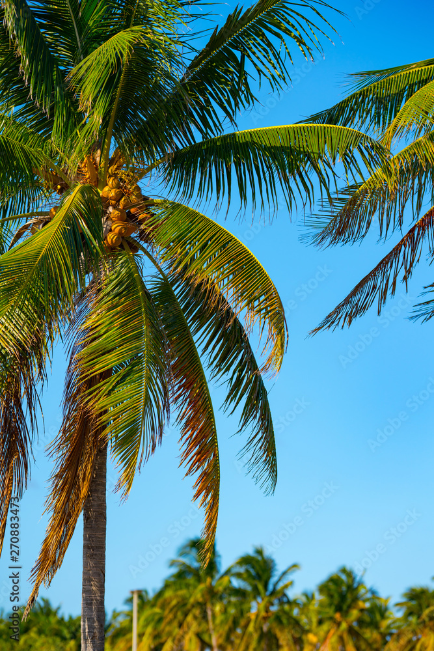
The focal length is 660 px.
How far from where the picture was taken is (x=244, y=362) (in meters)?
8.79

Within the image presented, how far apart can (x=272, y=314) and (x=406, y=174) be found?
3074 millimetres

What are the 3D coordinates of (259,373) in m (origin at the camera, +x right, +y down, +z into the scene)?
(0.53, 0.60, 8.14)

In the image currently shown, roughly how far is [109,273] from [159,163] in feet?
6.58

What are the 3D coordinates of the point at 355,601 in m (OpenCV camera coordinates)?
(7.40, 14.72, 35.41)

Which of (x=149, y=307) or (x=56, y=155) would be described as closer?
(x=149, y=307)

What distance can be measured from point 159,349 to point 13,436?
7.59 ft

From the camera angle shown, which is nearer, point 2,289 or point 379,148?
point 2,289

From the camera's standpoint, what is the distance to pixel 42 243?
22.2 feet

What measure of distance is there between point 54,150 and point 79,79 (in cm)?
169

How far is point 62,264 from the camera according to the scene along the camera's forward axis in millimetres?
6754

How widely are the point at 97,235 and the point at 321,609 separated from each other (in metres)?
33.3

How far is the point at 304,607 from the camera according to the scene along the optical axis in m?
36.7

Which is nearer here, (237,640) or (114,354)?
(114,354)

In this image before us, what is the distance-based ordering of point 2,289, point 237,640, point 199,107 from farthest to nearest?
point 237,640 > point 199,107 > point 2,289

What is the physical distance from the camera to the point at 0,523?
26.6 ft

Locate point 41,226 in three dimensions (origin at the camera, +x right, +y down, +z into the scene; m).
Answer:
(-2.28, -1.29, 8.59)

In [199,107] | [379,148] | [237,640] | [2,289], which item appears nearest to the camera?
[2,289]

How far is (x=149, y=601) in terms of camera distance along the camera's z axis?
127 ft

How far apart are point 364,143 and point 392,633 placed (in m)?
34.5

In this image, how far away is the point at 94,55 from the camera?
6992mm

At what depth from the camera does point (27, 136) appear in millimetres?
9016

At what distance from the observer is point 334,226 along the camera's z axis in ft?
31.9
